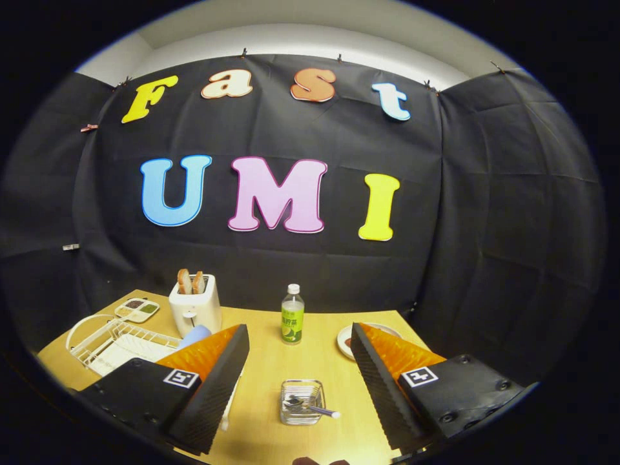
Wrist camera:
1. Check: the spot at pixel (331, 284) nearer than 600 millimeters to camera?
No
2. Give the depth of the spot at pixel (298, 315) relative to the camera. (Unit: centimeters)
49.6 centimeters
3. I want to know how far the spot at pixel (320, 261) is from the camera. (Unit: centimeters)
78.6 centimeters
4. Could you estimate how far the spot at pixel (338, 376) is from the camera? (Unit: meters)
0.387 meters
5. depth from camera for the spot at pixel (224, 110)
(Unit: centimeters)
66.3 centimeters
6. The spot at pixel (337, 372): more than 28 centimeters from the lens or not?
Yes
